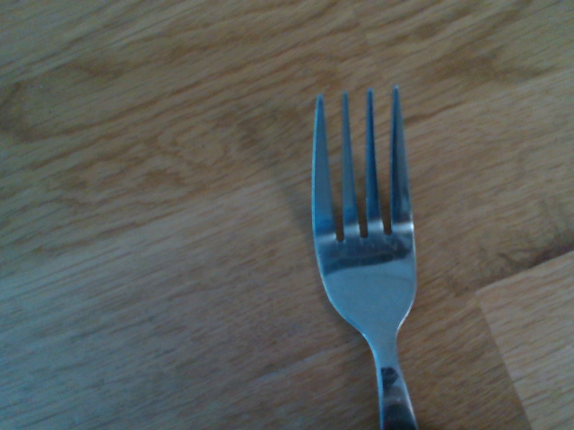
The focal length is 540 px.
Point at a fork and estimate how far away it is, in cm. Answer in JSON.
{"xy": [368, 272], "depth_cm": 14.6}
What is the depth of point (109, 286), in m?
0.146
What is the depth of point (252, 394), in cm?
14.4
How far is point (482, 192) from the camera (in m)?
0.154
